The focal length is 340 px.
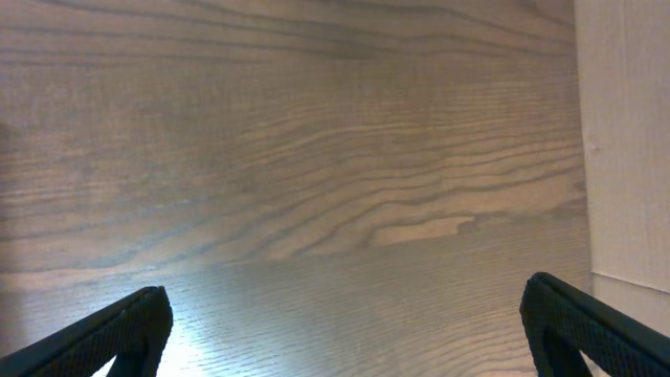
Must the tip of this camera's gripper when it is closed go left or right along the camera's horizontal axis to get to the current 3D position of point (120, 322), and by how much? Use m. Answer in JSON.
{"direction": "left", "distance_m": 0.045}

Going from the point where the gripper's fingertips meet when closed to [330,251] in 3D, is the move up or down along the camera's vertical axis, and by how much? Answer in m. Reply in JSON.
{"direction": "down", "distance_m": 0.030}

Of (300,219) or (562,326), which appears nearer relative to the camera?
(562,326)

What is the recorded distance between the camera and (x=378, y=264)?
355 millimetres

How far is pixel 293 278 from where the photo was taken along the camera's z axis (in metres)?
0.336

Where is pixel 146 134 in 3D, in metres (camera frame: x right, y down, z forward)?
(-0.169, -0.048, 0.307)

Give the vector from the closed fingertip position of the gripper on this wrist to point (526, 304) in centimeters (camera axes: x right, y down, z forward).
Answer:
(5.3, -0.3, -0.3)

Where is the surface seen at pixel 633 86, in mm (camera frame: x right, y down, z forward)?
(321, -107, 358)

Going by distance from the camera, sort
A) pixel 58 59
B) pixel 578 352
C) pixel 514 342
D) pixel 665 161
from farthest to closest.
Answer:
pixel 514 342
pixel 665 161
pixel 58 59
pixel 578 352

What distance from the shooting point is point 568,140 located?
405mm

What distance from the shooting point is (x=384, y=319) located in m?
0.357

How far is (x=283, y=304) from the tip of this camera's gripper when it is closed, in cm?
25.7

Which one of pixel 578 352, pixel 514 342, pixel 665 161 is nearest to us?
pixel 578 352

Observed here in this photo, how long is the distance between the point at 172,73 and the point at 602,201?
0.492 metres

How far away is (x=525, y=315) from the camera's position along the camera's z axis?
0.302ft

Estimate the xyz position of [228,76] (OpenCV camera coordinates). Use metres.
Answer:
(-0.098, -0.105, 0.322)

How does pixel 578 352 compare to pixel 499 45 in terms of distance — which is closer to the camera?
pixel 578 352

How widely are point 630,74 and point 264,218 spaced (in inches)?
16.28

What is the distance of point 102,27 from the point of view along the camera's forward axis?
299mm

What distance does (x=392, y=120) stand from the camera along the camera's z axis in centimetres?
35.6

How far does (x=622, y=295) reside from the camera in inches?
15.34

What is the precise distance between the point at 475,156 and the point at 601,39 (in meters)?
0.198

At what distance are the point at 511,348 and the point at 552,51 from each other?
35.1 cm

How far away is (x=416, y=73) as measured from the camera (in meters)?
0.362

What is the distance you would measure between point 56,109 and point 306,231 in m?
0.246

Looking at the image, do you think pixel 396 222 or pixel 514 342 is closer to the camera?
pixel 396 222

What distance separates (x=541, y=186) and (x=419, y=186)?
0.157 metres
